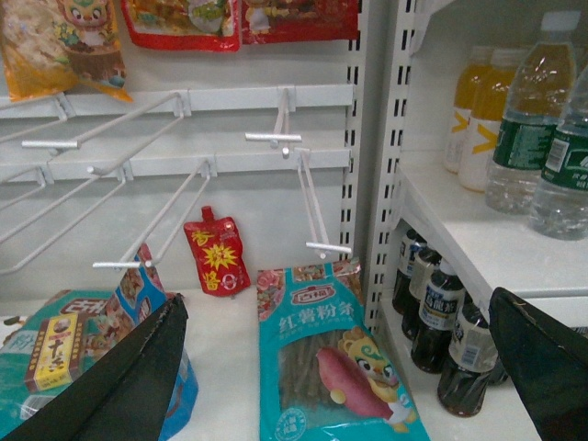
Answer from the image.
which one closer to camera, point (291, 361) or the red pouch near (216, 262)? point (291, 361)
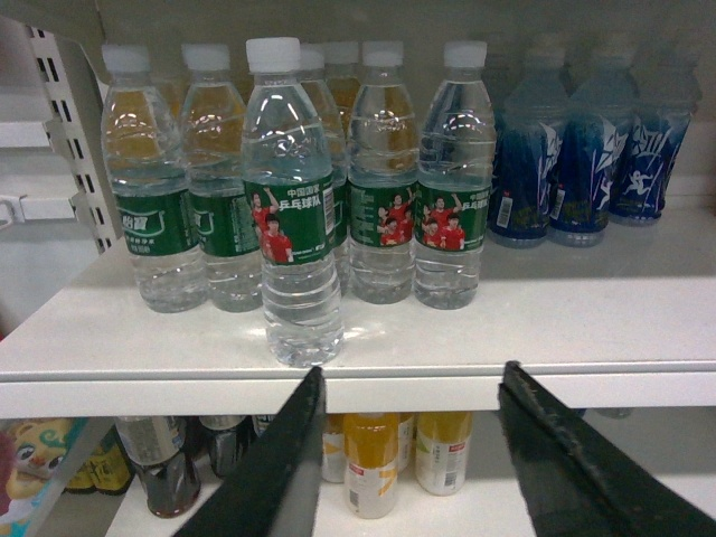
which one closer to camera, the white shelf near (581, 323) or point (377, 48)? point (377, 48)
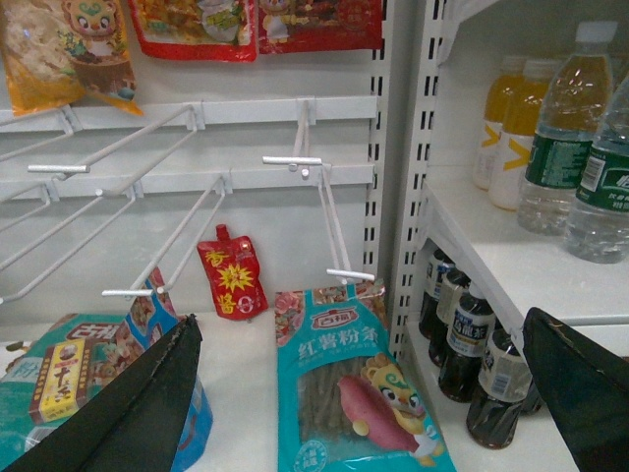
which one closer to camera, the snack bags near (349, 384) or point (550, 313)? point (550, 313)
